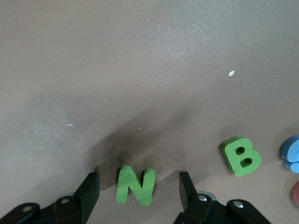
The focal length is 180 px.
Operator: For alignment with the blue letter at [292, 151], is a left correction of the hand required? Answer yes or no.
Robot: No.
